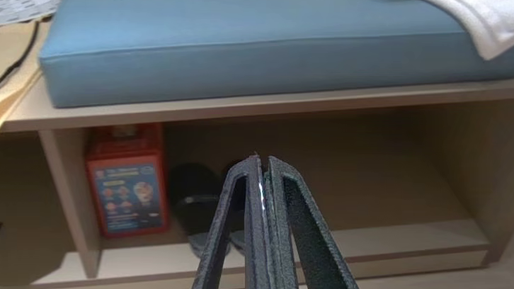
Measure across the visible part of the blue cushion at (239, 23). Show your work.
Actual span: about 56.6 cm
Edge pixels: (48, 36), (443, 10)
Span in pixels = sqrt((443 - 48)^2 + (36 - 10)^2) = 396 px
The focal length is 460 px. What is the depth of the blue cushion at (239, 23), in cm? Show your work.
Depth = focal length * actual span / span in pixels = 460 * 56.6 / 396 = 65.7 cm
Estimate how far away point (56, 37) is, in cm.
63.5
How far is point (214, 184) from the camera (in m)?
1.012
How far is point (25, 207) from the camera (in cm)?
101.6
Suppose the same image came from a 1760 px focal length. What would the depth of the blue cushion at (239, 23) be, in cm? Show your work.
Depth = focal length * actual span / span in pixels = 1760 * 56.6 / 396 = 251.6 cm
